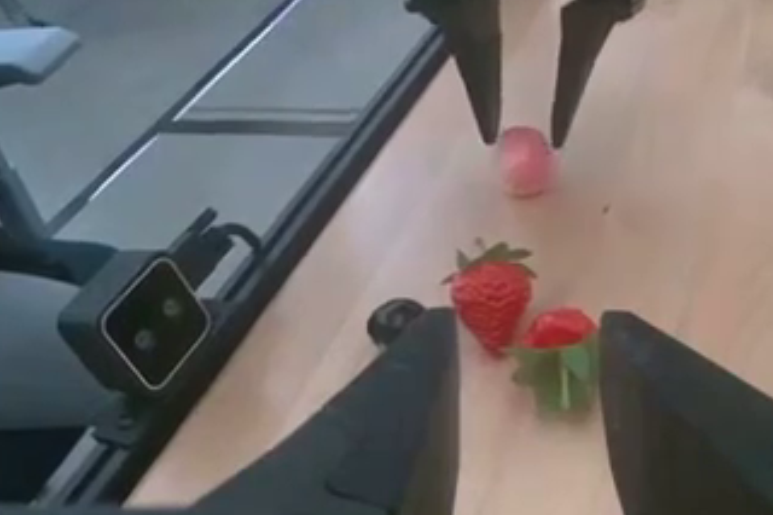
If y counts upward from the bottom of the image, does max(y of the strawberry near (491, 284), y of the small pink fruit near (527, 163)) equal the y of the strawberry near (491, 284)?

no

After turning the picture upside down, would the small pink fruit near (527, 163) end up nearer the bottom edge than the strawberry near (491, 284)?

yes

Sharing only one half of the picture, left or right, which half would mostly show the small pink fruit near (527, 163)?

right

